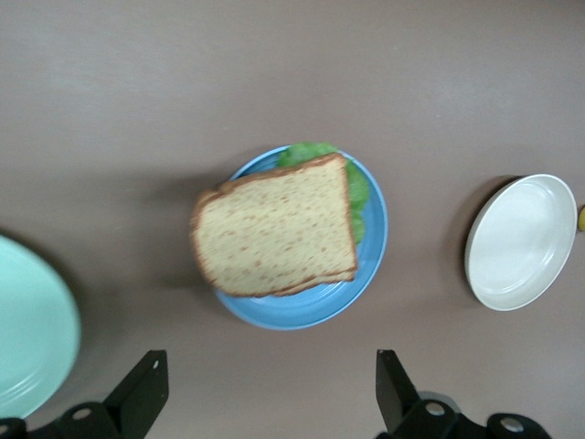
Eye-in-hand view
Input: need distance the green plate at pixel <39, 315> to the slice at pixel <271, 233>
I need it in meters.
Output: 0.216m.
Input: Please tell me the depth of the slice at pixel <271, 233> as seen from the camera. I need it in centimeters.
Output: 32.0cm.
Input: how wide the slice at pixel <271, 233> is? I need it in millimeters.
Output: 144mm.
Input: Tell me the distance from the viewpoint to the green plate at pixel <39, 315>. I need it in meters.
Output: 0.309m.
